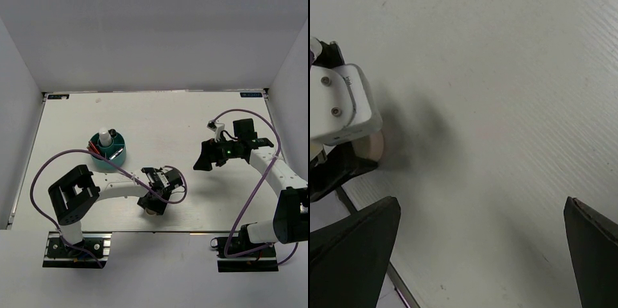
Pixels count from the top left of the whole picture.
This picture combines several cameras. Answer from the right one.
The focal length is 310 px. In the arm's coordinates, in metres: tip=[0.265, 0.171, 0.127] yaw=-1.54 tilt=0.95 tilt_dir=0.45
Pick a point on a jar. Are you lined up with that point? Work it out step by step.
Jar: pixel (375, 145)
Spot straight below the gripper: (557, 184)
Gap right in the image: about -0.199 m
Gap up in the image: about 0.033 m
Image right, in the arm's axes = (cos(yaw), sin(yaw)) = (cos(-1.54), sin(-1.54)) = (0.031, -1.000)
Image up, in the arm's axes = (-sin(yaw), cos(yaw)) = (1.000, 0.031)
Move = gap right * image right + gap up * image up = -0.199 * (0.031, -1.000) + 0.033 * (1.000, 0.031) = (0.027, 0.200) m
Target = tip + move = (0.265, 0.171) + (0.027, 0.200) = (0.292, 0.371) m
Length of the move = sqrt(0.027^2 + 0.200^2) = 0.202 m
Lined up (within 0.02 m)? 0.202 >= 0.02, so no
